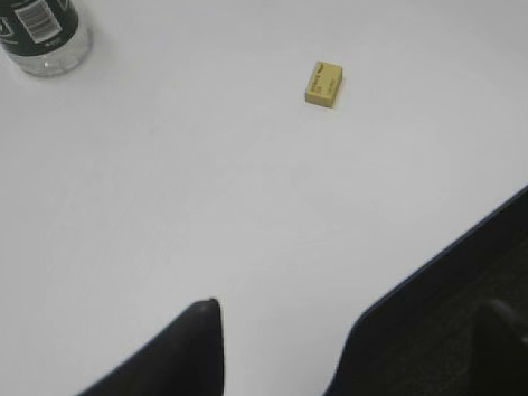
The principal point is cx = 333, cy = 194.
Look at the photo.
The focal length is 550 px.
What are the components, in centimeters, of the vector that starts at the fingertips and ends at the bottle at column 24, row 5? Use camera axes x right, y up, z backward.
[-19.5, 15.0, -22.6]
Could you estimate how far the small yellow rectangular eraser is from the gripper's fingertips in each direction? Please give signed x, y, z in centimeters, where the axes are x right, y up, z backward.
[-0.7, 11.8, -28.3]
